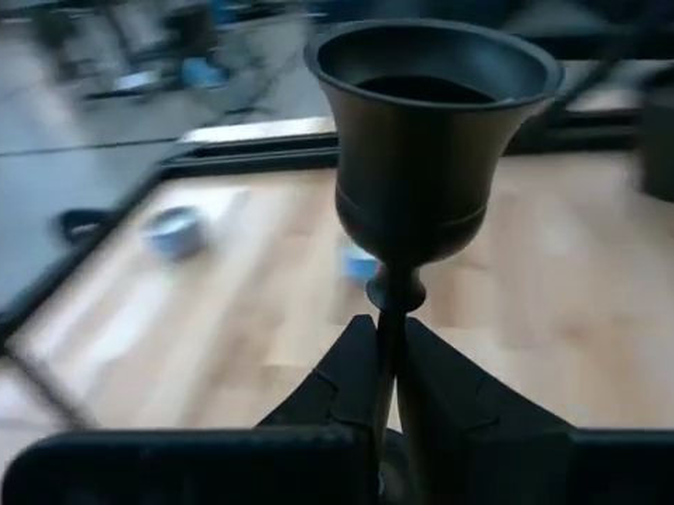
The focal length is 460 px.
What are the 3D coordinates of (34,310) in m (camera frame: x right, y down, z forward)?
(-0.307, 0.059, 0.463)

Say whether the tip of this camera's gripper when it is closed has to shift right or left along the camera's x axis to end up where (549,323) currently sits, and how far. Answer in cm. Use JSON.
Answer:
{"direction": "right", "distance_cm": 14.9}

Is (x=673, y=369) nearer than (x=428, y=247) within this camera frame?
No

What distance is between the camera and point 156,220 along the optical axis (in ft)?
1.647

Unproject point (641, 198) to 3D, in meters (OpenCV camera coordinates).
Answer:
(0.297, -0.053, 0.436)

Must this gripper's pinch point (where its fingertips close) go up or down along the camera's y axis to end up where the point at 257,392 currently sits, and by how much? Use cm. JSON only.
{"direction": "down", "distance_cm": 8.4}

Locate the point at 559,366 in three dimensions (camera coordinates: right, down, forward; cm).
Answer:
(15.4, 7.9, 31.0)

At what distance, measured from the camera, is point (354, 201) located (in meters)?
0.082

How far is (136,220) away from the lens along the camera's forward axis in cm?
58.0

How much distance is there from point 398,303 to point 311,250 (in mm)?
376

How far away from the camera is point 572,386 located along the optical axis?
0.297m

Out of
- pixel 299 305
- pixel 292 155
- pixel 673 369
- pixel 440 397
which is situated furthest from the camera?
pixel 292 155

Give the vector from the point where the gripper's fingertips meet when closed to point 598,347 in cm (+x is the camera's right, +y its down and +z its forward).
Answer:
(17.4, 4.7, 20.7)

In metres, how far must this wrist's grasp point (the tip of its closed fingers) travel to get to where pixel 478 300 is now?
0.282

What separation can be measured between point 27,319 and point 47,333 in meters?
0.038

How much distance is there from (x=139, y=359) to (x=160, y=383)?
1.58 inches

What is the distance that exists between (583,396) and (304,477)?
1.022 feet

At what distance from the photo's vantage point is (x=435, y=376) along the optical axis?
0.074 metres

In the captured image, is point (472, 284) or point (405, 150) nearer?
point (405, 150)

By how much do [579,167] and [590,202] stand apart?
7.0 centimetres

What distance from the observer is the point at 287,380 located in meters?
0.342

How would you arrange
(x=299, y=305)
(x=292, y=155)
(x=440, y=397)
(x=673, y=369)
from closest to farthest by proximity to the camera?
(x=440, y=397), (x=673, y=369), (x=299, y=305), (x=292, y=155)

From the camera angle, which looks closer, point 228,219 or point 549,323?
point 549,323

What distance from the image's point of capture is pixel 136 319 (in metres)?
0.431

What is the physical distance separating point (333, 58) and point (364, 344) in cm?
5.4

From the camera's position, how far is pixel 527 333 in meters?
0.337

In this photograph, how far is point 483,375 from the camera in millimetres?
74
